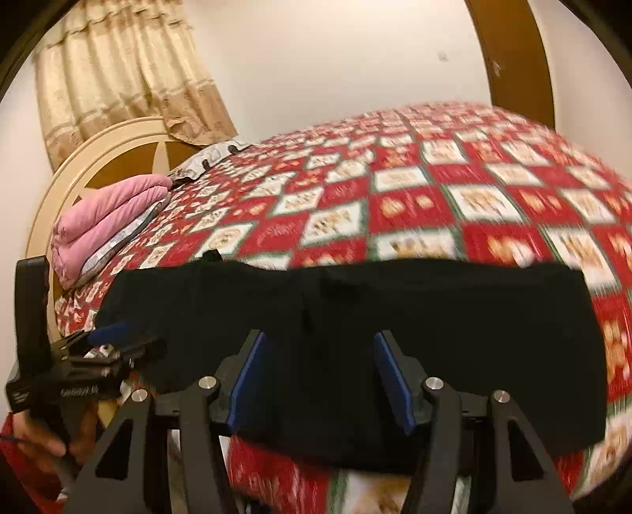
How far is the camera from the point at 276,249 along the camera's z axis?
0.937 feet

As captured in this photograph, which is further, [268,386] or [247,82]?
[247,82]

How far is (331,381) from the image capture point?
135mm

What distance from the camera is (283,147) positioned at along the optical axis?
873 millimetres

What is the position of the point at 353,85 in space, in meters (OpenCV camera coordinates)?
(0.304, -1.625, 1.644)

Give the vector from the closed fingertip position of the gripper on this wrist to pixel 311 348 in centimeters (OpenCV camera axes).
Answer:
(-0.6, 1.4, 2.8)

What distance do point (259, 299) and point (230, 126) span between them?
2043mm

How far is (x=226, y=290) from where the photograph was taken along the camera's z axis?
22.1 centimetres

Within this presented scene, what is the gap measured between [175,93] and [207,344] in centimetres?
187.1

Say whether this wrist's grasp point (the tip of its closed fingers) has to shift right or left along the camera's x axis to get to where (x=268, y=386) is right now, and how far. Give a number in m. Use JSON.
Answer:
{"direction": "left", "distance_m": 0.034}

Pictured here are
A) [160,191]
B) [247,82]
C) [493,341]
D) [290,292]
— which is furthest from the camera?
[247,82]

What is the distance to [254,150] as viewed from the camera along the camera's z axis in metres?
1.16

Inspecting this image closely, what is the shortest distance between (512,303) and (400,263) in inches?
3.82

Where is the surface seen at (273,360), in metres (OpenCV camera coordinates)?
(-0.031, 0.061, 0.158)

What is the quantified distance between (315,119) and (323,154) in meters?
1.65

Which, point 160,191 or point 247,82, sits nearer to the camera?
point 160,191

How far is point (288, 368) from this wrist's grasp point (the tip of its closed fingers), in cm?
4.0

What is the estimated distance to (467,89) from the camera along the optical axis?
144.2 centimetres

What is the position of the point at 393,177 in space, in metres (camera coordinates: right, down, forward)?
(0.114, -0.143, 0.337)

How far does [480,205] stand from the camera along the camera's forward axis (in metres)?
0.22

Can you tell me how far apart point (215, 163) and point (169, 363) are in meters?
1.24

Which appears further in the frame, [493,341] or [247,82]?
[247,82]

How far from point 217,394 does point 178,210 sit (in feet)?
2.44

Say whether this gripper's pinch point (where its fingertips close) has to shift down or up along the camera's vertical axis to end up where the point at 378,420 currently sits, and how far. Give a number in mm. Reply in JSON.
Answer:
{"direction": "down", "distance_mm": 42}

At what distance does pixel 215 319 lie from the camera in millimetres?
203

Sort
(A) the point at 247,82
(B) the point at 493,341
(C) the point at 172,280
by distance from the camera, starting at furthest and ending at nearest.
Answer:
(A) the point at 247,82
(C) the point at 172,280
(B) the point at 493,341

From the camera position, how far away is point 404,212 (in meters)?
0.25
